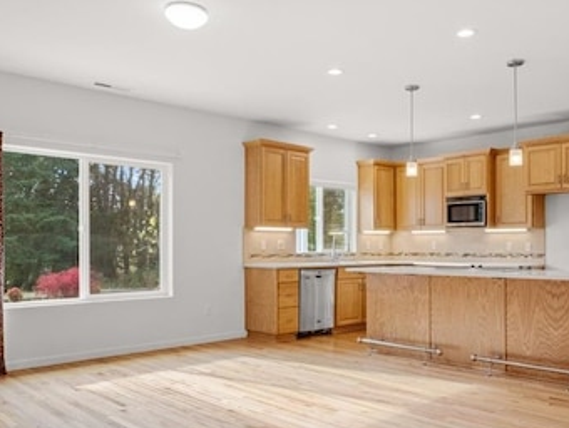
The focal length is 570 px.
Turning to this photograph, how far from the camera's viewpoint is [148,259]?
6474 mm

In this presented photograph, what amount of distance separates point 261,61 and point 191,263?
266 cm

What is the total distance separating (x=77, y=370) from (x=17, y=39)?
2838 mm

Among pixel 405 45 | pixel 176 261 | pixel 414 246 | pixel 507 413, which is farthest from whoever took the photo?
pixel 414 246

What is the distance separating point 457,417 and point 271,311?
11.3 feet

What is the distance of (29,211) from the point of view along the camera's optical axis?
5.73 metres

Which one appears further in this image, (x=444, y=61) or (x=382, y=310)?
(x=382, y=310)

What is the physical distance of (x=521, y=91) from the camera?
5.62 meters

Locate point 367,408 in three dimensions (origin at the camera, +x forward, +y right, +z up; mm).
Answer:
(3842, 580, -1355)

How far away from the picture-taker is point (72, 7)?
399cm

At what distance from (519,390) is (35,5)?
435cm

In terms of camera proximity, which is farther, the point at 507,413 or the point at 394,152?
the point at 394,152

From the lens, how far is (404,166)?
28.3 feet

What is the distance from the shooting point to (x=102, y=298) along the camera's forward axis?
6024mm

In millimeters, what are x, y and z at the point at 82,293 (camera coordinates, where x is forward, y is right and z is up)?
(5945, -1998, -813)

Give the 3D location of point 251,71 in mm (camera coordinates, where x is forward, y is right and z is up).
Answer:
(5240, -268, 1264)

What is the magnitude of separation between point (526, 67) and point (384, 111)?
201cm

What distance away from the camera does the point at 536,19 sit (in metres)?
3.86

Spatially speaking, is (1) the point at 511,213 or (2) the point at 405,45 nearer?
(2) the point at 405,45

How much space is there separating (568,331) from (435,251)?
4.06 metres

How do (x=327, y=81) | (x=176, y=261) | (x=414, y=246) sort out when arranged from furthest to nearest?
1. (x=414, y=246)
2. (x=176, y=261)
3. (x=327, y=81)

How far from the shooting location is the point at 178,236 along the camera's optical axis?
6.54 m

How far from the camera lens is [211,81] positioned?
5601mm
